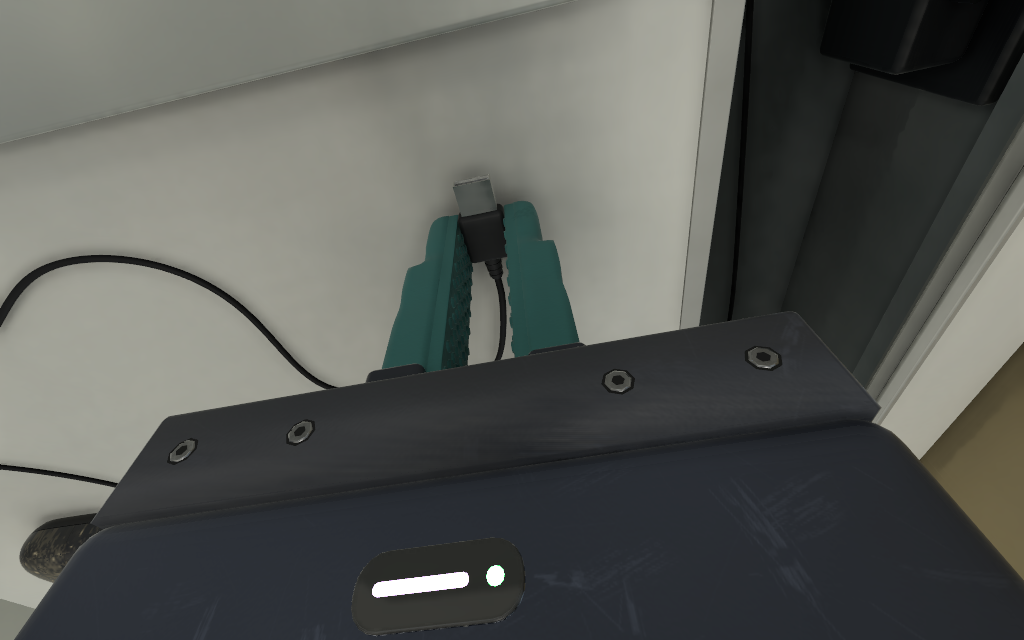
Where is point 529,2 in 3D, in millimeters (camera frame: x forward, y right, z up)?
(98, 4, 76)

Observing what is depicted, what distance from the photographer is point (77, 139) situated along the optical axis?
130 mm

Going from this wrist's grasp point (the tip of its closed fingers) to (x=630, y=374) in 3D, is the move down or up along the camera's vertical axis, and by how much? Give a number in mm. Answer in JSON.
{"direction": "down", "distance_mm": 40}

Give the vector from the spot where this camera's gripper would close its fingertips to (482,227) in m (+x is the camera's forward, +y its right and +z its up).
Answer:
(-0.011, -0.001, 0.000)

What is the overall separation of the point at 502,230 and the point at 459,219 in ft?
0.049

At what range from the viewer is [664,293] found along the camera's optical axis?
182 millimetres

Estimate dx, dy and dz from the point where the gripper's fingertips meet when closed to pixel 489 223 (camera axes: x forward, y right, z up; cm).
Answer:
(-1.2, 0.1, 0.1)

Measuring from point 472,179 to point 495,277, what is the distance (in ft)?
0.121

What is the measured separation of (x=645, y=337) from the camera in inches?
2.60

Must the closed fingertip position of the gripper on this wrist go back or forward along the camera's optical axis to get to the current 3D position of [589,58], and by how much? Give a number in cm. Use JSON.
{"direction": "back", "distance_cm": 2.7}

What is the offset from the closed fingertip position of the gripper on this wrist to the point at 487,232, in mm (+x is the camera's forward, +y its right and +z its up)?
(-10, 1, -2)

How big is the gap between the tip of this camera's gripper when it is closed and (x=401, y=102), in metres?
0.049

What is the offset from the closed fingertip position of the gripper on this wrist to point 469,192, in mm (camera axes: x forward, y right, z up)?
(-18, -5, 9)

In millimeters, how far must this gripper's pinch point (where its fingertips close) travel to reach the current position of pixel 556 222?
28

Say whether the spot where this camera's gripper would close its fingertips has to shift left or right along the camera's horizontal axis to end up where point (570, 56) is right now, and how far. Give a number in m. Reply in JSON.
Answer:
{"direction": "right", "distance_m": 0.026}

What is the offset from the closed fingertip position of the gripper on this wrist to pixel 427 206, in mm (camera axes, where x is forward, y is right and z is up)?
(1, -22, 10)

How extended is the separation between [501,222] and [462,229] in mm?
13

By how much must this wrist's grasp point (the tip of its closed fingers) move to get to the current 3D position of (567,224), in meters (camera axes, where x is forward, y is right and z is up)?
(0.008, 0.030, 0.005)

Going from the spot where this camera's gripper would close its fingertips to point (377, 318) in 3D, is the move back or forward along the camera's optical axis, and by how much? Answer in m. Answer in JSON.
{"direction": "forward", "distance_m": 0.034}

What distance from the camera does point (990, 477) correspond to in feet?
0.852
